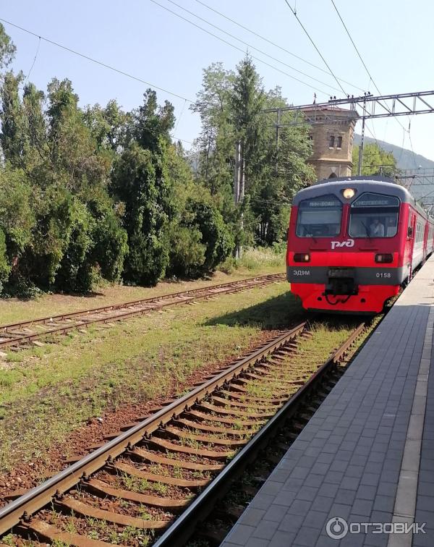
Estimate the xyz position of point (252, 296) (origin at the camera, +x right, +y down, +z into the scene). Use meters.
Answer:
(1.26, 0.80, 18.05)

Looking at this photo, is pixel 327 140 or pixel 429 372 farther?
pixel 327 140

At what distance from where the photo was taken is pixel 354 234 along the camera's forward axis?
12.2 metres

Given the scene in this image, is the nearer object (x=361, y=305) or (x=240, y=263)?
(x=361, y=305)

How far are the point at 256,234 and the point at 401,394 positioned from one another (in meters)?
31.4

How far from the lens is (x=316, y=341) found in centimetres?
1065

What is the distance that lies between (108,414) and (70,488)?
88.0 inches

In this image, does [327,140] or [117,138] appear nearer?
[117,138]

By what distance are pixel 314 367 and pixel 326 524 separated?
5.04 m

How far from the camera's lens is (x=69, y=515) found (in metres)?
4.13

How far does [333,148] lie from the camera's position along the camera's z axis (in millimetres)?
51594

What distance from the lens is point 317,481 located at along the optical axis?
429cm

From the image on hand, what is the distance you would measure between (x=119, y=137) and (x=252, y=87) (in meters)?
11.0

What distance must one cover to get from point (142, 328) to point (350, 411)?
6996 millimetres

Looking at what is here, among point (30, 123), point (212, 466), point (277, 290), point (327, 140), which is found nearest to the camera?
point (212, 466)

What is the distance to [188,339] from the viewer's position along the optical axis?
35.4 ft

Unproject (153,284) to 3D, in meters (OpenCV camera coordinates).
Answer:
(-2.59, 0.46, 20.91)

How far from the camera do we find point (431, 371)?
7602mm

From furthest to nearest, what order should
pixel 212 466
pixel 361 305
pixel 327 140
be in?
pixel 327 140 > pixel 361 305 > pixel 212 466

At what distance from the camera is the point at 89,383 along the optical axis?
787 cm

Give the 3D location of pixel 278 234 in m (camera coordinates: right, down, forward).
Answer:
(4.51, -2.91, 37.75)

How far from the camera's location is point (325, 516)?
3734 mm

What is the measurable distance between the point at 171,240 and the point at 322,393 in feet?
50.6
